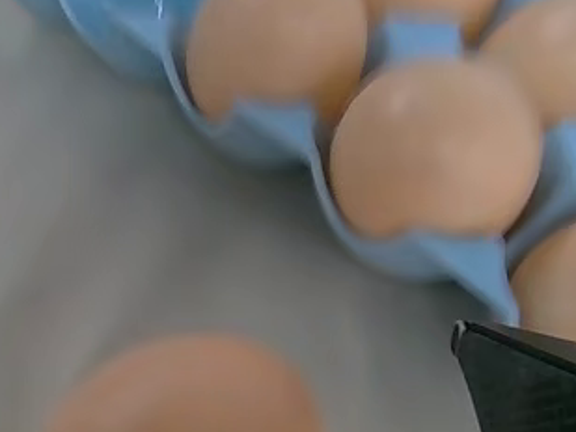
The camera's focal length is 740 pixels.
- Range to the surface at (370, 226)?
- Roughly 15.3 centimeters.
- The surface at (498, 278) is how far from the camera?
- Roughly 14.3 centimeters.
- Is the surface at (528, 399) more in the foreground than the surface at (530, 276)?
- Yep.
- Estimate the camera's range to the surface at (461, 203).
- Roughly 14.5 centimeters.
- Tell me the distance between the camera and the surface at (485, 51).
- Roughly 18.5 centimeters.
